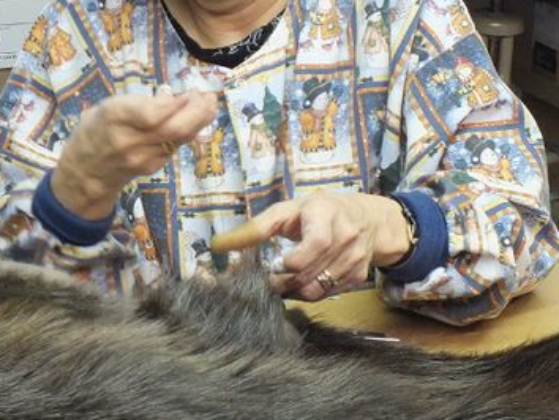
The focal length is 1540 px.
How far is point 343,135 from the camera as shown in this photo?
1.58 metres

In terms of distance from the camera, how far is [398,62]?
1.53m

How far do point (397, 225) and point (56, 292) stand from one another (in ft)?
1.28

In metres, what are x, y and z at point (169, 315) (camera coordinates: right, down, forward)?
(-0.07, 0.07, 1.05)

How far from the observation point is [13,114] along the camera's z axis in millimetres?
1546

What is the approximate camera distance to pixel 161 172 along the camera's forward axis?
5.15 feet

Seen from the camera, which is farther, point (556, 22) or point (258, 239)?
point (556, 22)

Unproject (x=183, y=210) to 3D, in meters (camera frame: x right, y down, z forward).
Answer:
(-0.10, 0.00, 1.59)

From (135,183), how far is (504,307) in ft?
1.36

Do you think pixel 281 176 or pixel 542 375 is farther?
pixel 281 176

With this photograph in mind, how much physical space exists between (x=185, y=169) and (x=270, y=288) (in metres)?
0.48

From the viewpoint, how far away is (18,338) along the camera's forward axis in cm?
92

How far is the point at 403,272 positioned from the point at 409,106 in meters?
0.24

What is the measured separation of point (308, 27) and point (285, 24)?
2cm

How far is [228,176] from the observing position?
1588 mm

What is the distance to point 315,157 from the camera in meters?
1.58

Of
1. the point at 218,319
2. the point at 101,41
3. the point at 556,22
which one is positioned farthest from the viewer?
the point at 556,22

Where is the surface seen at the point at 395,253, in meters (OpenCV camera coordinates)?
(0.10, 0.04, 1.31)

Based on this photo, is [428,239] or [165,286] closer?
[165,286]

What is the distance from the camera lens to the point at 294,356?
106 cm

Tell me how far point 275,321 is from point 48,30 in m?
0.60

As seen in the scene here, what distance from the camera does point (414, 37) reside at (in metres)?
1.53

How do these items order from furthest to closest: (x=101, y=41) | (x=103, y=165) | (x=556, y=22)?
(x=556, y=22)
(x=101, y=41)
(x=103, y=165)
